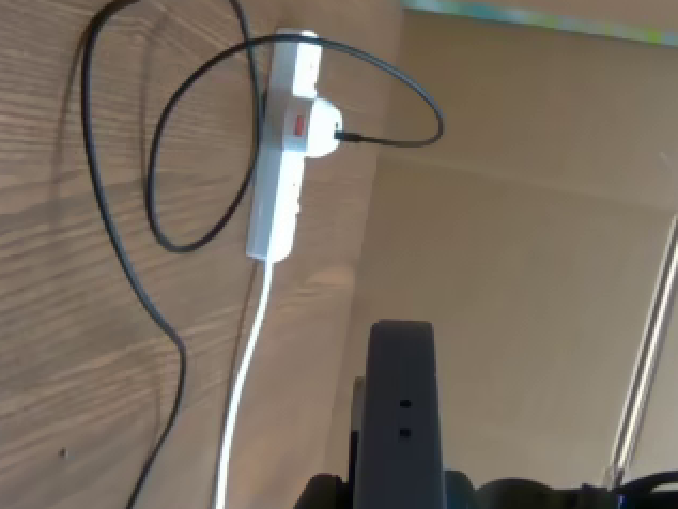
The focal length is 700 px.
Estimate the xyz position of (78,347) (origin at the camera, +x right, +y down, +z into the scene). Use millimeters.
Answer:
(-157, 56, 426)

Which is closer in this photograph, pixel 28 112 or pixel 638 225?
pixel 28 112

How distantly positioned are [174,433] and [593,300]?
642 mm

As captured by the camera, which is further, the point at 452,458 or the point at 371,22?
the point at 452,458

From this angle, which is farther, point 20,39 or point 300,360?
point 300,360

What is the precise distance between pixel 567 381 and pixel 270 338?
48.5cm

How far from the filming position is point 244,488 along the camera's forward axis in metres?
0.777

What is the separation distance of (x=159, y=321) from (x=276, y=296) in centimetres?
24.6

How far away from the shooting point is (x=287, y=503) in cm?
96.1

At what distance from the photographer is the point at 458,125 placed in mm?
997

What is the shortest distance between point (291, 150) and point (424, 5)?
0.473 metres

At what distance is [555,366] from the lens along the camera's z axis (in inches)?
39.34

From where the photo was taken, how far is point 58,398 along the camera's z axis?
0.420 m

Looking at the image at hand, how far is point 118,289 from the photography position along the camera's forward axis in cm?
45.6

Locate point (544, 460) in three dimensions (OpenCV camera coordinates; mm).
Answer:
(307, 308, 1020)

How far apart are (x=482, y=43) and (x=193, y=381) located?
643 mm

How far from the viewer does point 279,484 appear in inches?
35.63

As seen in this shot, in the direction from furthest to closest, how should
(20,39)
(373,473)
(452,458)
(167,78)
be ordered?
(452,458), (167,78), (20,39), (373,473)

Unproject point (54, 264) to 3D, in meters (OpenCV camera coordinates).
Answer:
(-0.157, 0.005, 0.390)

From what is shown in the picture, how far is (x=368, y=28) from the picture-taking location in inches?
33.75

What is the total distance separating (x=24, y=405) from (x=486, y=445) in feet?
2.596

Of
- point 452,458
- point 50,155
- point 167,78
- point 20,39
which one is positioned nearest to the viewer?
point 20,39

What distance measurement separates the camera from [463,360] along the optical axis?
3.398 feet
